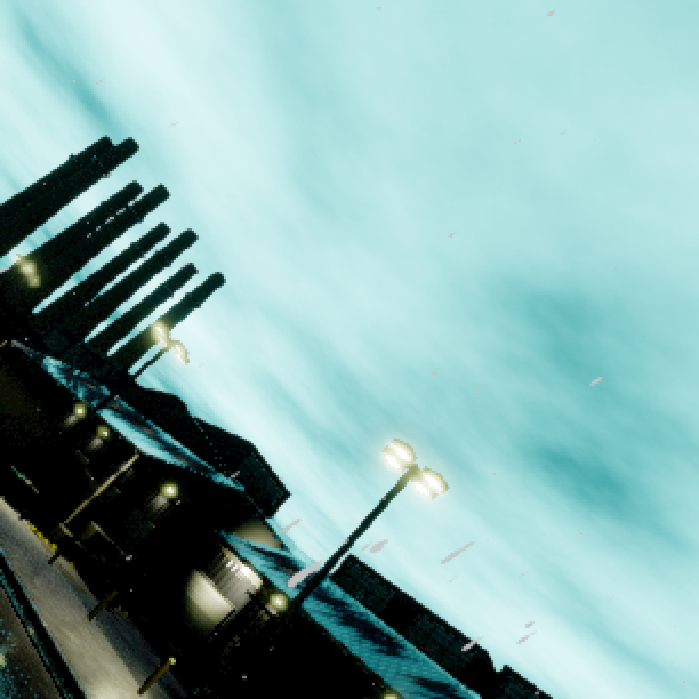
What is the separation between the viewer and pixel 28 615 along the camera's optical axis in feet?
58.2

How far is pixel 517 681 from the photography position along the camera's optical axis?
1385 inches

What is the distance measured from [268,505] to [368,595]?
26.1 feet

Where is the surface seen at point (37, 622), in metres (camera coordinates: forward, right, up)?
(17.42, -7.39, -6.42)

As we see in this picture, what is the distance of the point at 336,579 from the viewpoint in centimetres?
4403

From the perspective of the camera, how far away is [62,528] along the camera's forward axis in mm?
32835

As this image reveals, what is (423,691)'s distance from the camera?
29395 millimetres

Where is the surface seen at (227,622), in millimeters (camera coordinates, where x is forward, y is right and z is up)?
(40874, -6791, -15011)

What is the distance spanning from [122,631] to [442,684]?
13.6 meters

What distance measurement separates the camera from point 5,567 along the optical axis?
19521 mm

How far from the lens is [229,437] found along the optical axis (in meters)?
44.0

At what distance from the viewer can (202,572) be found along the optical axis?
3884 cm

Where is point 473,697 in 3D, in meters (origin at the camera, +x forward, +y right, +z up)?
(32.28, 5.37, -15.03)

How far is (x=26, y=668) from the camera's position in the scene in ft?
47.4
